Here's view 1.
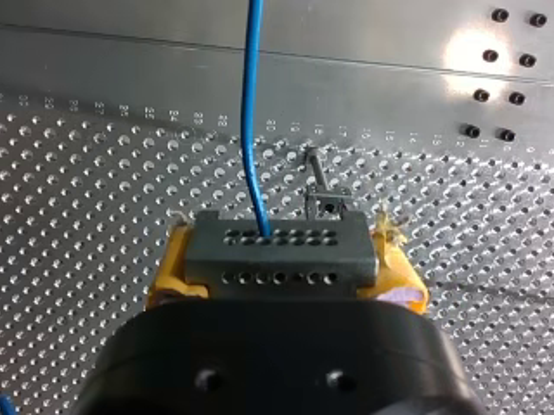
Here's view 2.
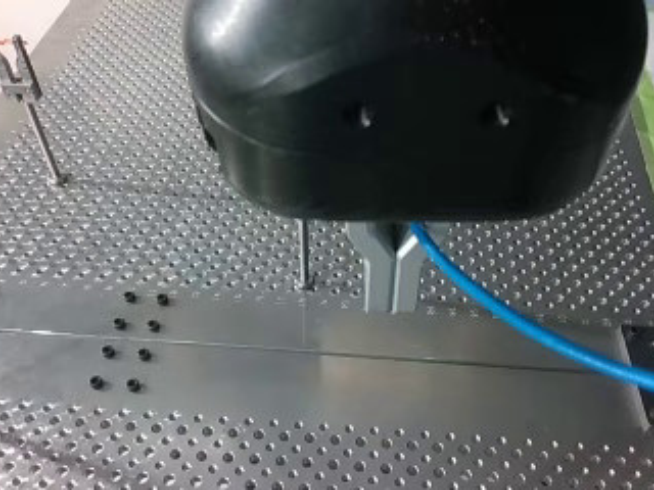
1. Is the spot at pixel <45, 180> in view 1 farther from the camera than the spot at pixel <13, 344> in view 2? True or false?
False
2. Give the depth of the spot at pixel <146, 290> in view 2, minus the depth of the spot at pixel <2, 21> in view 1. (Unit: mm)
185
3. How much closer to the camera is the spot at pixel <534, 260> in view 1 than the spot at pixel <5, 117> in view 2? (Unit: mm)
288
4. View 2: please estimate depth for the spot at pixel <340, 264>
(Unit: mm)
610
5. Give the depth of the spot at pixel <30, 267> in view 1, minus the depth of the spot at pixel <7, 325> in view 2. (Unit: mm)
-80
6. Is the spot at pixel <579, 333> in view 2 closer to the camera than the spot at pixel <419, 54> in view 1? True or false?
False
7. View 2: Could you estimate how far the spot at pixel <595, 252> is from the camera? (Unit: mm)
625
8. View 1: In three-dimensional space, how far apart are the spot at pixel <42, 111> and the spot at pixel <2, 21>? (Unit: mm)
71
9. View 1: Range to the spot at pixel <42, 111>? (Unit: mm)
424
